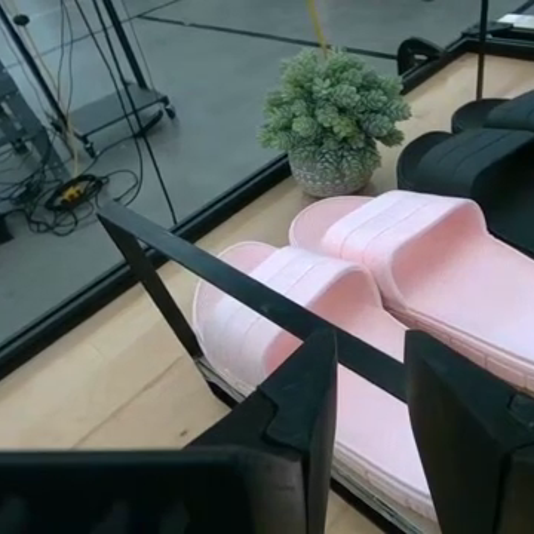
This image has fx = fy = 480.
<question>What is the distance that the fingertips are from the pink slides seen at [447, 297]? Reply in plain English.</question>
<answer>About 206 mm from the pink slides seen at [447, 297].</answer>
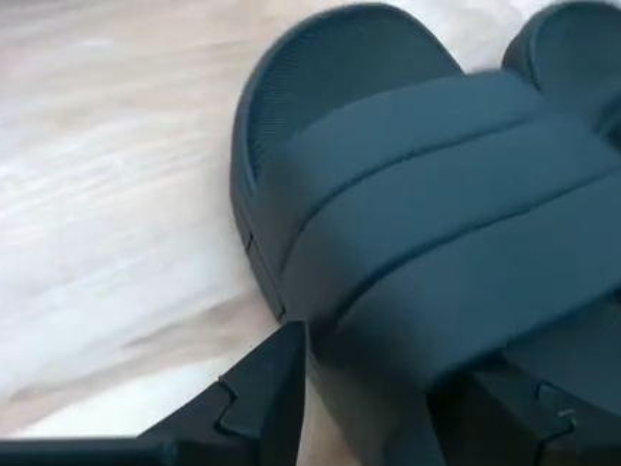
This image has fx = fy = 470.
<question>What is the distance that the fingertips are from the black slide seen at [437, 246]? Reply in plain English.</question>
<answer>About 30 mm from the black slide seen at [437, 246].</answer>
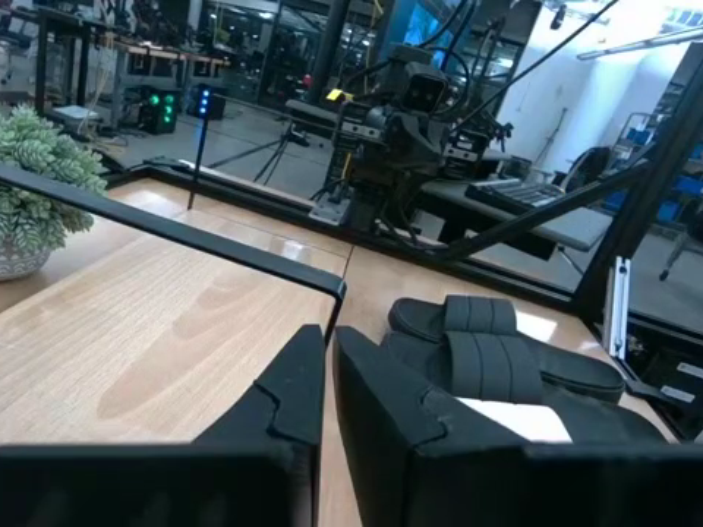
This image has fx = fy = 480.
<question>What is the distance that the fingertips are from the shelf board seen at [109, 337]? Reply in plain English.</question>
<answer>About 237 mm from the shelf board seen at [109, 337].</answer>
